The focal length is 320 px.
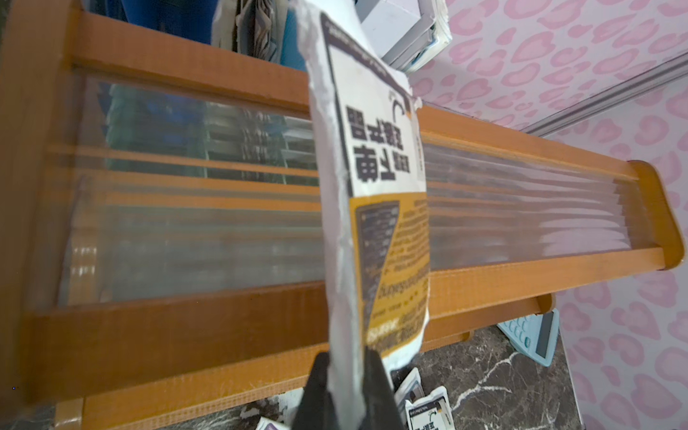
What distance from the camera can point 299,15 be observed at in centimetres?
7.7

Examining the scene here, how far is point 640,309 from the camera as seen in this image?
68.4 cm

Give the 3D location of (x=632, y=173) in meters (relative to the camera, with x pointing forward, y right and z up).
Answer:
(0.335, 0.306, 0.042)

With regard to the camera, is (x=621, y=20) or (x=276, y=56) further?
(x=621, y=20)

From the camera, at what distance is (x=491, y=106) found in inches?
28.70

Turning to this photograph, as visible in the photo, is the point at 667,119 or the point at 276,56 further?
the point at 667,119

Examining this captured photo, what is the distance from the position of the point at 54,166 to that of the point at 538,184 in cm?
26.5

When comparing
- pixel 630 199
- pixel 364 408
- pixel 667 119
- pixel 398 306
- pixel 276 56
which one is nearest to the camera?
pixel 364 408

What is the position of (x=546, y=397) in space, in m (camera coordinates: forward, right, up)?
(0.651, 0.392, -0.328)

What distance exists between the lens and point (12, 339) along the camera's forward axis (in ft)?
0.23

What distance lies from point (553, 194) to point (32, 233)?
28.4 cm

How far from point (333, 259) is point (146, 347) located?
5.4 centimetres

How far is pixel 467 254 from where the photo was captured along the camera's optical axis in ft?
0.58

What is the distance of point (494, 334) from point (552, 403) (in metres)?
0.20

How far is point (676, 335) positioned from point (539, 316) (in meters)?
0.27

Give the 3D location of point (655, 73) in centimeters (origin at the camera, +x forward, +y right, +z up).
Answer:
(63.0, 63.7, 27.3)

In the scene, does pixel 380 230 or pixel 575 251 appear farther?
pixel 575 251

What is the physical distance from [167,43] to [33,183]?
0.06 meters

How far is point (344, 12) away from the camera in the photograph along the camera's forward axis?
0.09 m

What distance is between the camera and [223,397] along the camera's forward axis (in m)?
0.22

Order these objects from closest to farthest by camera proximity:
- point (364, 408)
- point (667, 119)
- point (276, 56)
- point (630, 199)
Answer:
point (364, 408) < point (276, 56) < point (630, 199) < point (667, 119)

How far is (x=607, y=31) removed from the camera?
0.53 metres

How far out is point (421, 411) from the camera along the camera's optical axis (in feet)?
1.49
